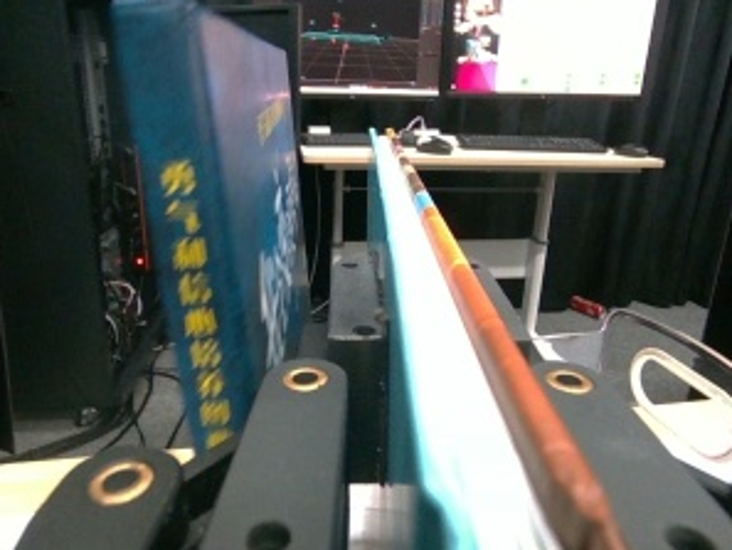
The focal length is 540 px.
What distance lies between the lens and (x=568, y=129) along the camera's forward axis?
80.01 inches

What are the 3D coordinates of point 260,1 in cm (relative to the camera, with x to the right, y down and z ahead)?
(-30.3, -78.4, 151.0)

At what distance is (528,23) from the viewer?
1.66 meters

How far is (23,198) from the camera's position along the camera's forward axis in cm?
122.7

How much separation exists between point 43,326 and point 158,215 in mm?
1514

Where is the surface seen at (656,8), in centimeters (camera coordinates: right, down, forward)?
(91.2, -83.5, 167.4)

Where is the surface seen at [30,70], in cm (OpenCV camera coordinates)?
(-73.7, -45.0, 114.5)

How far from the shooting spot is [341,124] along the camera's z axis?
1.80 m

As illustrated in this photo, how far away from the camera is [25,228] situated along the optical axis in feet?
4.10

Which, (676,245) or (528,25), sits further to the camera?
(676,245)

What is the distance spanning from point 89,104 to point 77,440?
0.99 meters

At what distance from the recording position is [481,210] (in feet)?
6.66

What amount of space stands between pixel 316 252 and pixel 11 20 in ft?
3.60

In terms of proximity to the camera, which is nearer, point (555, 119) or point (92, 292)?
point (92, 292)

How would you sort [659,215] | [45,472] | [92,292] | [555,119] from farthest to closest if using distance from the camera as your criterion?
[659,215] → [555,119] → [92,292] → [45,472]

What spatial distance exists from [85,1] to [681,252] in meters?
2.48

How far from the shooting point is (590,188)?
2238 millimetres

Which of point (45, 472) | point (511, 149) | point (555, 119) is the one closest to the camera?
point (45, 472)

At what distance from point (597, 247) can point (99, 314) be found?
1.99 metres

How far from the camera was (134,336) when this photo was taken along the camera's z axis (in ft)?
5.43

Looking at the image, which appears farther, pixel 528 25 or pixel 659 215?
pixel 659 215

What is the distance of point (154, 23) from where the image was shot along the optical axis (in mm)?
52

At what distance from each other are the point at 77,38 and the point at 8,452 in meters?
1.15
